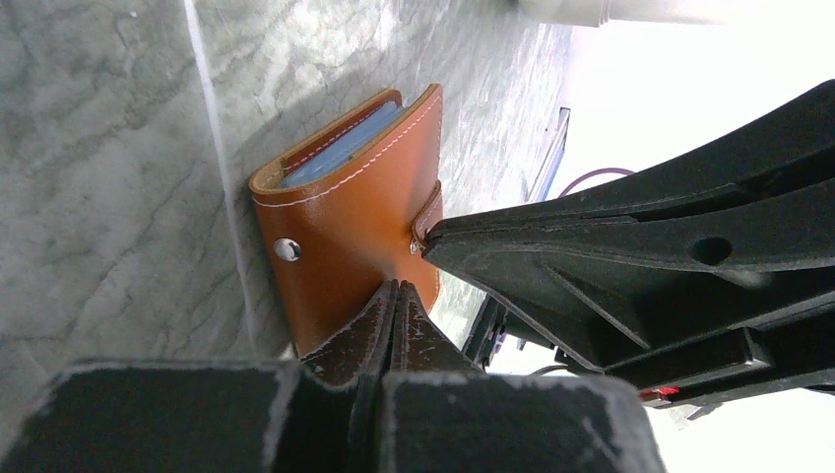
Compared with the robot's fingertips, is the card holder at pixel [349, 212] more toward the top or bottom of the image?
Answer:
top
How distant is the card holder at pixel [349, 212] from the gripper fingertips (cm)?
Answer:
4.8 centimeters
